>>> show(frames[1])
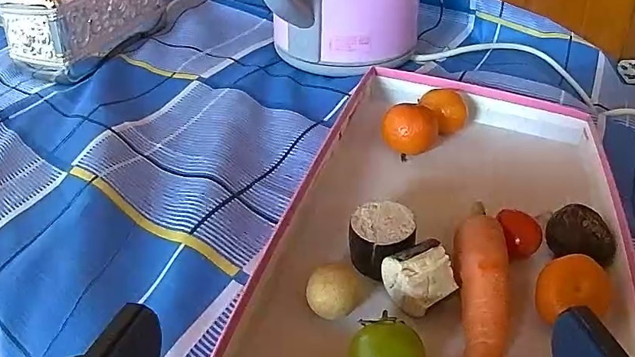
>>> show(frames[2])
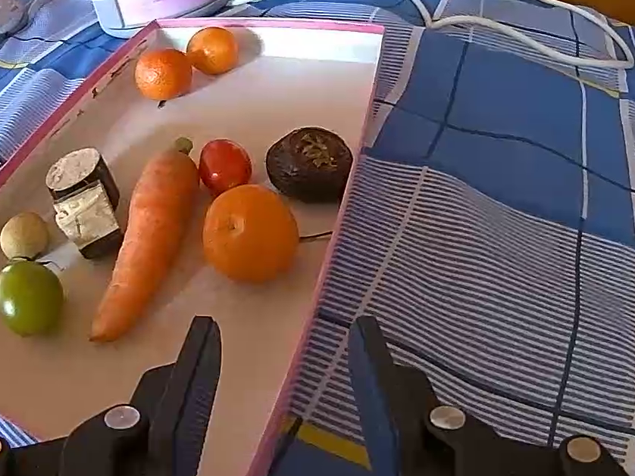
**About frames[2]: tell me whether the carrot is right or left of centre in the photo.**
Left

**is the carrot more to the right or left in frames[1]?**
Right

